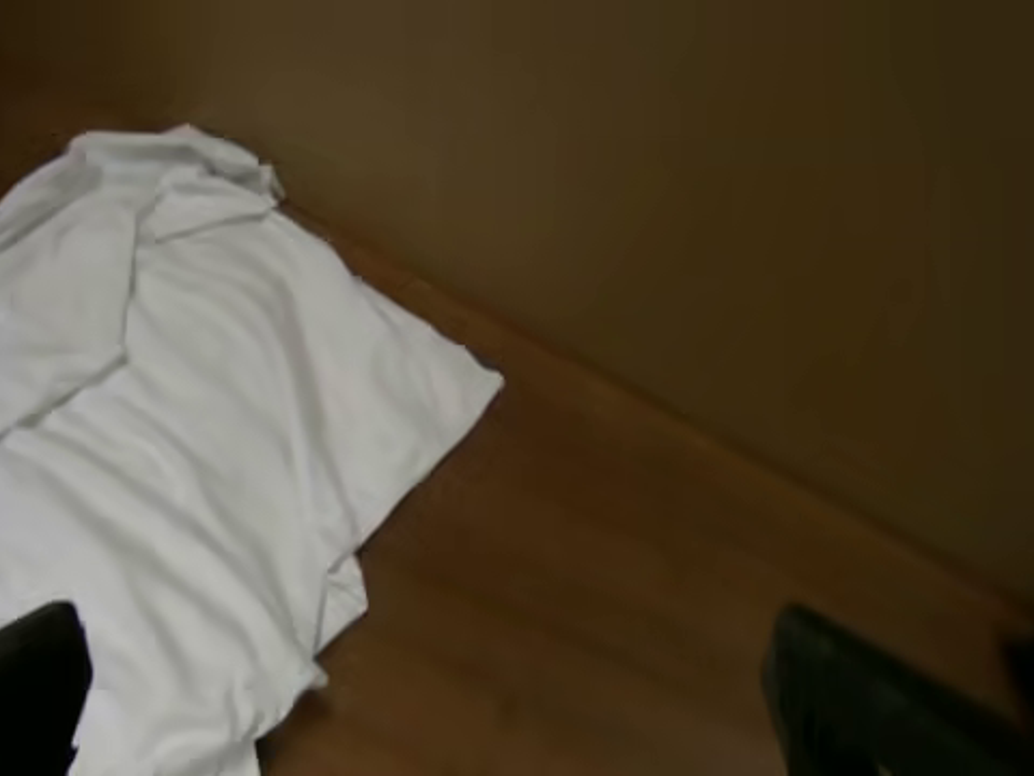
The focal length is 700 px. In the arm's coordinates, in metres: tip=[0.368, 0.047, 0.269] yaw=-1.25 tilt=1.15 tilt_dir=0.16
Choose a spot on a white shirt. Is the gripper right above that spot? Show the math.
White shirt: at (149, 475)
Where the gripper would land: below the picture
Error right in the picture ≈ -0.060 m
Error up in the picture ≈ 0.160 m
Picture right, in the arm's axes = (cos(yaw), sin(yaw)) = (cos(-1.25), sin(-1.25)) = (0.315, -0.949)
Picture up, in the arm's axes = (-sin(yaw), cos(yaw)) = (0.949, 0.315)
Move = error right * picture right + error up * picture up = -0.060 * (0.315, -0.949) + 0.160 * (0.949, 0.315) = (0.133, 0.107) m
Goal = tip + move = (0.368, 0.047) + (0.133, 0.107) = (0.501, 0.154) m
Length of the move = sqrt(0.133^2 + 0.107^2) = 0.171 m
Lined up (within 0.02 m)? 0.171 >= 0.02, so no
